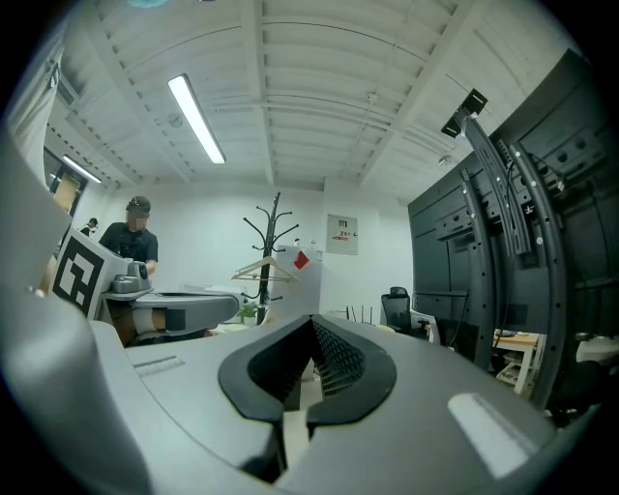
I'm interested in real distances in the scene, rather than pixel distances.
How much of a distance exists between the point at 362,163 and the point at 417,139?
2.921ft

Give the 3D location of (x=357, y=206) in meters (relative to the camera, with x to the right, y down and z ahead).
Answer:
(0.736, -0.605, 2.236)

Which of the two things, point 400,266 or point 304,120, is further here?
point 400,266

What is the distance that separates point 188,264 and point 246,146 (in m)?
2.031

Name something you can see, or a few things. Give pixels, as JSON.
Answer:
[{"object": "screen stand", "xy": [513, 223]}, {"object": "person", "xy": [131, 242]}]

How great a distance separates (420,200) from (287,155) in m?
1.921

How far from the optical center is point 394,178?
2198mm

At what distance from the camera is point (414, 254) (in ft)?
2.555

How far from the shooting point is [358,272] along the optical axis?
6.495 ft

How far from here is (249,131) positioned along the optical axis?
60.49 inches

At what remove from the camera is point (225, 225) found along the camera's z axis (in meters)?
2.136

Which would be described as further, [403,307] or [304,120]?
[403,307]

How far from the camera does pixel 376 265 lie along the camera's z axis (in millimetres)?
2041

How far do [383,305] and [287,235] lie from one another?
1744mm

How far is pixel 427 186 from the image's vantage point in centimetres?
218.1

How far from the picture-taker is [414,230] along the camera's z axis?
2.597ft

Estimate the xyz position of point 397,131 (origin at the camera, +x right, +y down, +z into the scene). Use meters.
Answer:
(0.909, -1.193, 1.190)

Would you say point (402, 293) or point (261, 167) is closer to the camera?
point (402, 293)
